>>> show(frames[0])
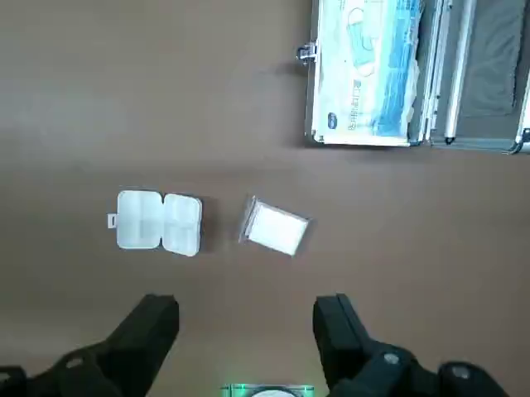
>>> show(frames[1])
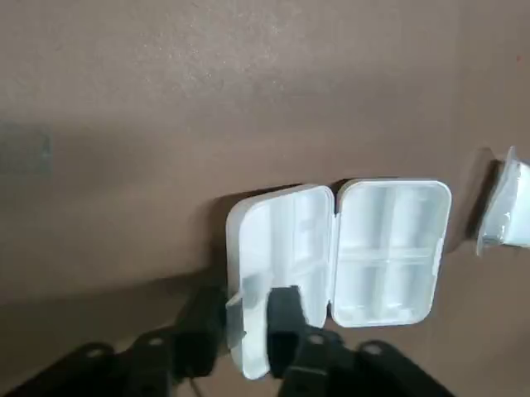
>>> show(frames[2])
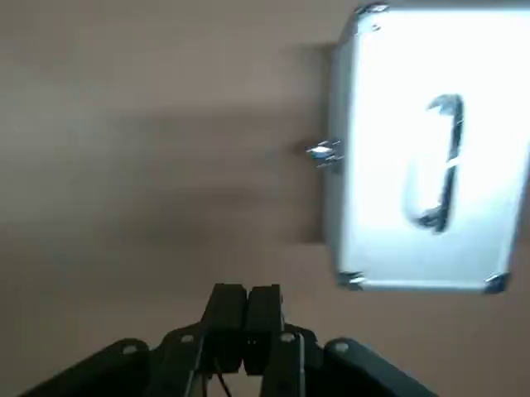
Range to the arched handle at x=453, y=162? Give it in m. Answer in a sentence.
I'd estimate 0.274 m.

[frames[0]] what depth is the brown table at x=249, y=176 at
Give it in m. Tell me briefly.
Around 0.585 m.

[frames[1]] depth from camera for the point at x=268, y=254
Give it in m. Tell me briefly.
About 0.181 m from the camera.

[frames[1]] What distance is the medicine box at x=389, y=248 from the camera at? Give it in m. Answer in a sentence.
I'd estimate 0.221 m.

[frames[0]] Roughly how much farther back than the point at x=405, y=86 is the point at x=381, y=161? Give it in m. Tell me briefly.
Looks like 0.111 m.

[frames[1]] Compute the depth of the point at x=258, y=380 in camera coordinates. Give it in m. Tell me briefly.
0.230 m from the camera.

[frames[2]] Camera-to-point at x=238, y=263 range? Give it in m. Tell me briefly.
Depth: 0.478 m.

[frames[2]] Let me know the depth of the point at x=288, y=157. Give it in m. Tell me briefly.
0.430 m or so.

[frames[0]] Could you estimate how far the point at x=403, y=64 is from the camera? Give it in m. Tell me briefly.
0.455 m or so.

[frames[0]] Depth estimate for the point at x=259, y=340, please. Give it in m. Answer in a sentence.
It's about 0.655 m away.

